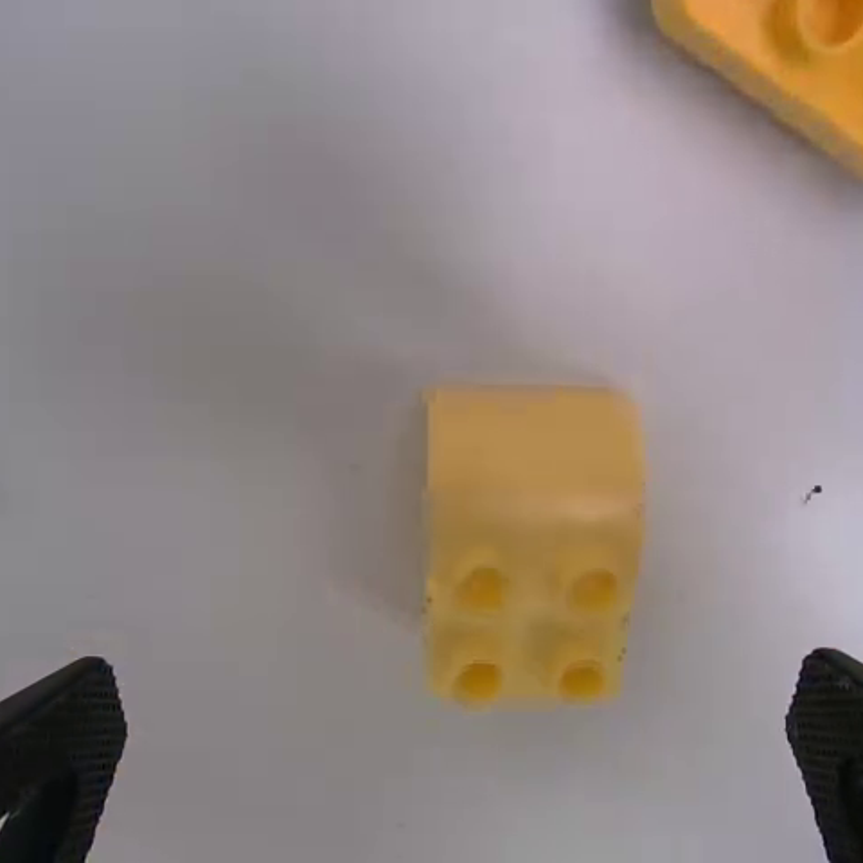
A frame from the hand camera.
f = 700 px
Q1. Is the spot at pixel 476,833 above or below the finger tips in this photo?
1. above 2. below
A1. 2

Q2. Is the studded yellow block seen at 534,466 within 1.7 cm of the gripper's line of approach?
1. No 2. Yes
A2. 1

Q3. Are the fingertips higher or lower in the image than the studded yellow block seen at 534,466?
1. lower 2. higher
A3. 1

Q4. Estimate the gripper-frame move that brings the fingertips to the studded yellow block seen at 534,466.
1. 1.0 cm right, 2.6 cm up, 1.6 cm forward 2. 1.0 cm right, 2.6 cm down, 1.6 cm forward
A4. 1

